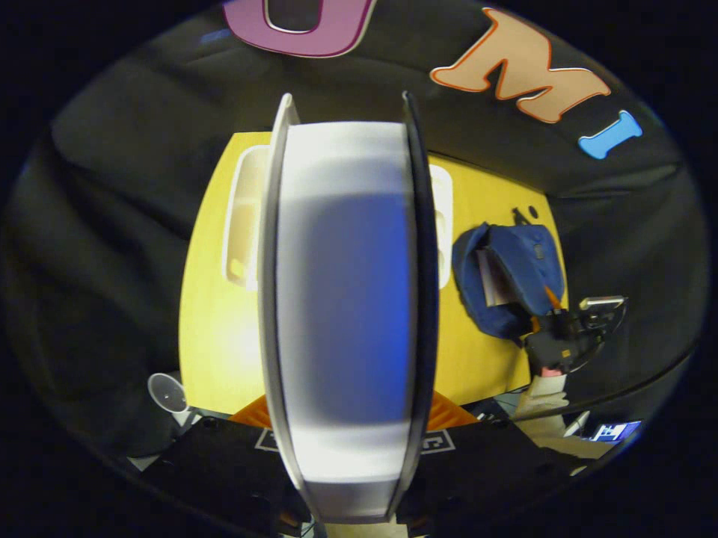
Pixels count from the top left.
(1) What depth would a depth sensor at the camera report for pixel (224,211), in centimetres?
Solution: 44.9 centimeters
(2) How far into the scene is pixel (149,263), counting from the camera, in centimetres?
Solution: 51.1 centimeters
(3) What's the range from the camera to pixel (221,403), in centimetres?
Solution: 36.2 centimeters
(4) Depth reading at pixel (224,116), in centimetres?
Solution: 36.9 centimeters
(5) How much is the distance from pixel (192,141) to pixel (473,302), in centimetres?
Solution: 81.1 centimeters
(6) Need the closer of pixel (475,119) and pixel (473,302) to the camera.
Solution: pixel (475,119)
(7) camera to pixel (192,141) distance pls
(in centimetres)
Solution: 39.4 centimeters
